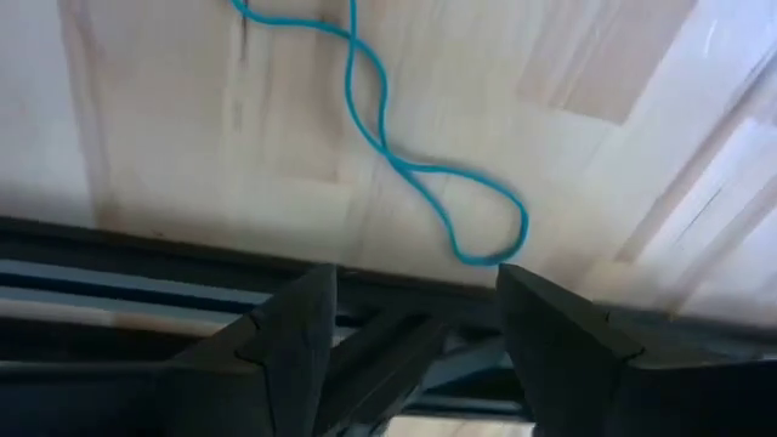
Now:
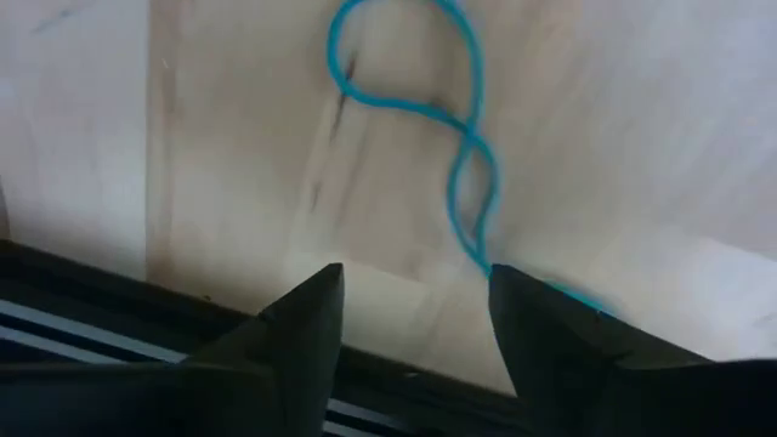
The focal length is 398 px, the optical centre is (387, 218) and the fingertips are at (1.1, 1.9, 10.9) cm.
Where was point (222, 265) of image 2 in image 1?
[166, 203]
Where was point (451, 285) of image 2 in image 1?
[369, 180]
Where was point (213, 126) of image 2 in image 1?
[133, 64]
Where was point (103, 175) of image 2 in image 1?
[35, 125]
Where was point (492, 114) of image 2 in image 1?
[368, 19]
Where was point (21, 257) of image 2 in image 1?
out of view
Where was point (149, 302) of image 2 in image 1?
[108, 244]
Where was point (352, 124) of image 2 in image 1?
[257, 45]
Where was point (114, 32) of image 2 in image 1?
out of view
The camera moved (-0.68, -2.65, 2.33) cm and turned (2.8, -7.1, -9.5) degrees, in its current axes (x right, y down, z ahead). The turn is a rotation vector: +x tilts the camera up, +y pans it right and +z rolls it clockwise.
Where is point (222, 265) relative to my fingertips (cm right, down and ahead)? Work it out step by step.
In image 1: (166, 203)
Lens distortion: small
With the camera's turn undone = (166, 203) rotated by (-2.8, 7.1, 9.5) degrees = (230, 193)
Disparity in y = 193 − 265 = -72 px
Pixels from centre = 193 − 218 = -25 px
Depth = (focal length × move down − pixels from centre × move ahead) / disparity = (398 × (-2.65) − (-25) × 2.33) / (-72) = (-1054.7 − (-58.25)) / (-72) = -996.45 / (-72) = 13.8 cm
Right of the camera = (x − centre x) × depth / focal length = (222 − 387) × 13.8 / 398 = -5.7 cm
Down from the camera = (y − centre y) × depth / focal length = (265 − 218) × 13.8 / 398 = 1.6 cm
From the fingertips = (right, down, depth) − fingertips = (-5.7, 1.6, 13.8) − (1.1, 1.9, 10.9) = (-6.8, -0.3, 2.9) cm
Between the fingers? no
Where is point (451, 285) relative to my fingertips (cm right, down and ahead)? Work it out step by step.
In image 1: (369, 180)
Lens distortion: small
With the camera's turn undone = (369, 180) rotated by (-2.8, 7.1, 9.5) degrees = (423, 201)
Disparity in y = 201 − 285 = -84 px
Pixels from centre = 201 − 218 = -17 px
Depth = (focal length × move down − pixels from centre × move ahead) / disparity = (398 × (-2.65) − (-17) × 2.33) / (-84) = (-1054.7 − (-39.61)) / (-84) = -1015.09 / (-84) = 12.1 cm
Right of the camera = (x − centre x) × depth / focal length = (451 − 387) × 12.1 / 398 = 1.9 cm
Down from the camera = (y − centre y) × depth / focal length = (285 − 218) × 12.1 / 398 = 2.0 cm
From the fingertips = (right, down, depth) − fingertips = (1.9, 2.0, 12.1) − (1.1, 1.9, 10.9) = (0.8, 0.1, 1.2) cm
Between the fingers? maybe
